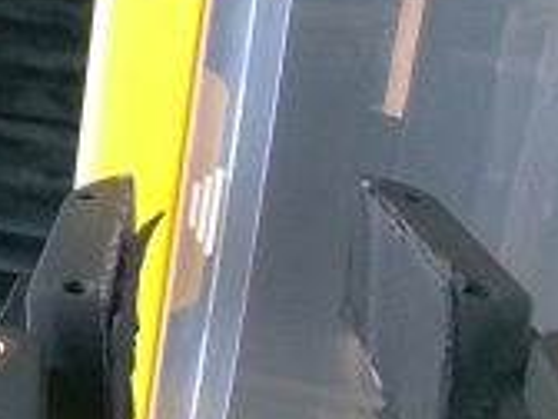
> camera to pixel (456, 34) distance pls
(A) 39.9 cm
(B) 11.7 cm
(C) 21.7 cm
B
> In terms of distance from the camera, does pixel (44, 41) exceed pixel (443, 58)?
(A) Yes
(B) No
A
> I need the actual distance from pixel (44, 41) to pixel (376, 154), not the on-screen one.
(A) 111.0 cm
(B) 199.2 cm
B
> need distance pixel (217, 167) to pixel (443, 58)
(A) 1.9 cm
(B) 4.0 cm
B
